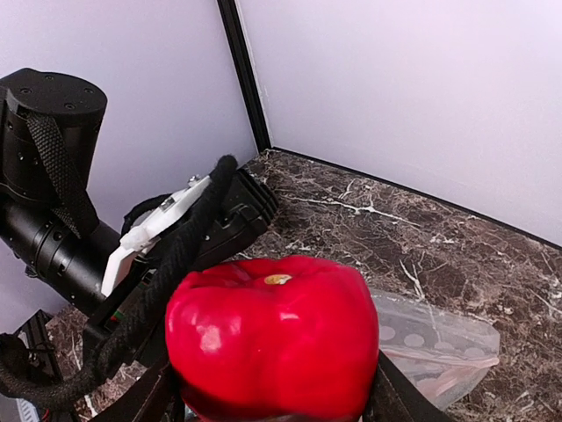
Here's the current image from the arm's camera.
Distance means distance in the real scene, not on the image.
Euclidean distance the spot at x=207, y=33 to the spot at x=411, y=207: 59.0 cm
the spot at x=483, y=64 depth from viewpoint: 34.7 cm
the spot at x=483, y=64–the spot at x=345, y=269 distance: 46.8 cm
